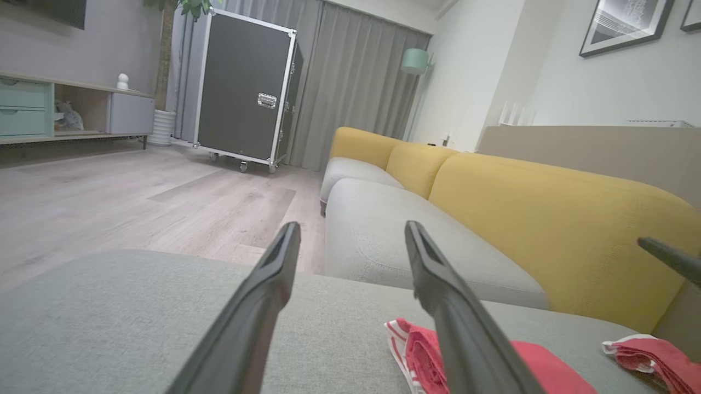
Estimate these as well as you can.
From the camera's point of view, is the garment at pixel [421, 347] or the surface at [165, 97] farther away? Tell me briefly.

The surface at [165, 97] is deeper.

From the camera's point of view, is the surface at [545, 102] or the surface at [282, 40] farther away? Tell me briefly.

The surface at [282, 40] is deeper.

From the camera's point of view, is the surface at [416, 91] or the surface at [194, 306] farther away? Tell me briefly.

The surface at [416, 91] is deeper.

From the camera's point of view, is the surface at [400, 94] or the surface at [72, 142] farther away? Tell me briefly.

The surface at [400, 94] is deeper.

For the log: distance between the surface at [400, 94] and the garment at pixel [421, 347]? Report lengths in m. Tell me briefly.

About 3.70m, straight-line.

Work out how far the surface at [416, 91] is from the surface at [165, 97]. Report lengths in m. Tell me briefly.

Looks like 2.92m.

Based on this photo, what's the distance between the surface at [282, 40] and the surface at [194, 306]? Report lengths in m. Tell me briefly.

Approximately 2.49m.

